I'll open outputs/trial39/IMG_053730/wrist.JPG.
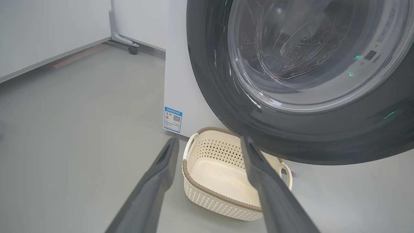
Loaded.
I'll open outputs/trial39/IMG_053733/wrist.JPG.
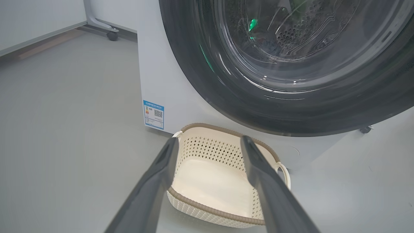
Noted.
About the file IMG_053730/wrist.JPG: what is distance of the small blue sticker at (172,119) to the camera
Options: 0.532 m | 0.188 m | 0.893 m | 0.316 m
0.532 m
